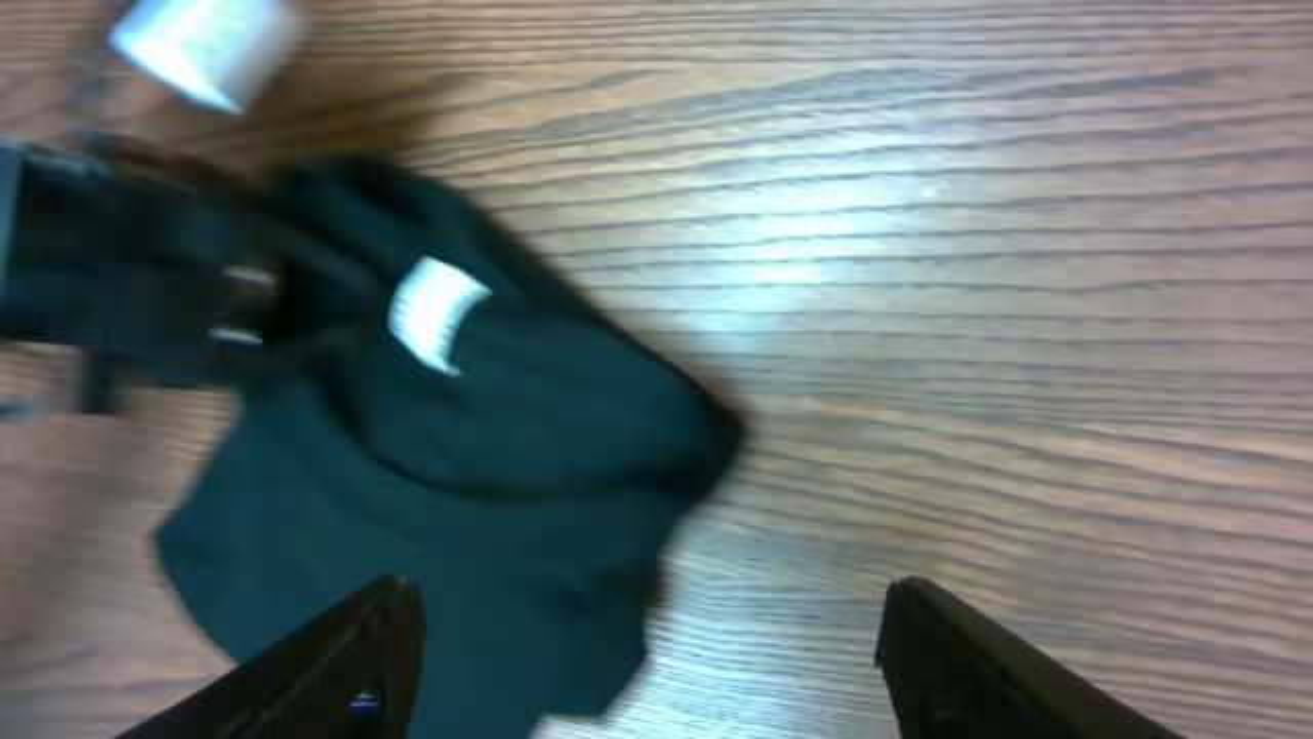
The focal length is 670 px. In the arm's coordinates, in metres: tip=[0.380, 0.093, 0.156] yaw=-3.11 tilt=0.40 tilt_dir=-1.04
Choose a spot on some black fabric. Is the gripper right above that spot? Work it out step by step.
Black fabric: pixel (503, 481)
Going straight down, the gripper lands at: (737, 422)
Offset right in the picture: about -0.096 m
Offset up in the picture: about -0.028 m
Picture right, in the arm's axes = (cos(yaw), sin(yaw)) = (cos(-3.11), sin(-3.11)) = (-1.000, -0.032)
Picture up, in the arm's axes = (-sin(yaw), cos(yaw)) = (0.032, -1.000)
Move = offset right * picture right + offset up * picture up = -0.096 * (-1.000, -0.032) + (-0.028) * (0.032, -1.000) = (0.095, 0.031) m
Goal = tip + move = (0.380, 0.093) + (0.095, 0.031) = (0.475, 0.124) m
Distance to move = sqrt(0.095^2 + 0.031^2) = 0.100 m
Lined up (within 0.02 m)? 0.100 >= 0.02, so no
